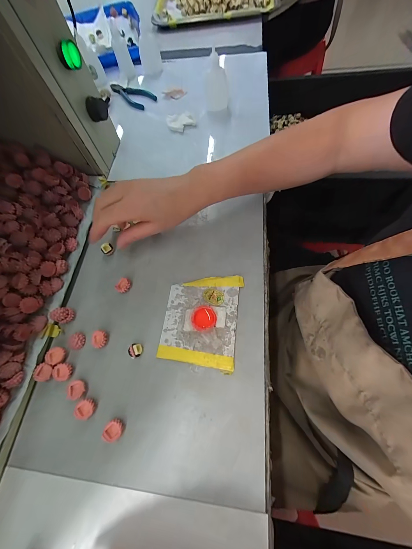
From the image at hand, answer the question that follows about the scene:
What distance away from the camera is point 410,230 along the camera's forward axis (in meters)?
0.18

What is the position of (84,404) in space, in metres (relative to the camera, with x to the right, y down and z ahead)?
(-0.134, 0.143, 0.245)

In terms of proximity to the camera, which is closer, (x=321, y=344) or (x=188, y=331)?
(x=321, y=344)

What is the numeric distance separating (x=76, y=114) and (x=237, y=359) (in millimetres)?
395

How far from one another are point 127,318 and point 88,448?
0.455ft

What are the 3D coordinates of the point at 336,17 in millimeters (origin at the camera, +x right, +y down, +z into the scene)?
(543, -1072, 926)

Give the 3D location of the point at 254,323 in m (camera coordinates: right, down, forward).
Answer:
(0.059, 0.060, 0.272)

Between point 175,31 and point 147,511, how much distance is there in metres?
0.95

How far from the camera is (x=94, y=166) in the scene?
1.204 feet

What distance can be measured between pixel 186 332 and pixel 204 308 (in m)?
0.04

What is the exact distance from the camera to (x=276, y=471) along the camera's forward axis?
0.37 meters

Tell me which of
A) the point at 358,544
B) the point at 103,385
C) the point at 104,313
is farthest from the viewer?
the point at 358,544

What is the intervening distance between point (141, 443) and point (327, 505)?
333mm

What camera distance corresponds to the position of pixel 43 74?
25.8cm

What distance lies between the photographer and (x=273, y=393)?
0.39 m

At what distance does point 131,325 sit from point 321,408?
24.0 cm

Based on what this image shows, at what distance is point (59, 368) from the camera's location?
0.26 m

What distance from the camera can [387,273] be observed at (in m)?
0.19

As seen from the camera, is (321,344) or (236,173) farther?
(236,173)

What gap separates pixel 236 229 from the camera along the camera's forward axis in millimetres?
331

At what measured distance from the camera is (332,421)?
22.4 cm

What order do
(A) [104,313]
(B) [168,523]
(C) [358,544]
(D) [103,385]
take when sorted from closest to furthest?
(B) [168,523] < (D) [103,385] < (A) [104,313] < (C) [358,544]

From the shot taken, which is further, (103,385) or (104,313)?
(104,313)
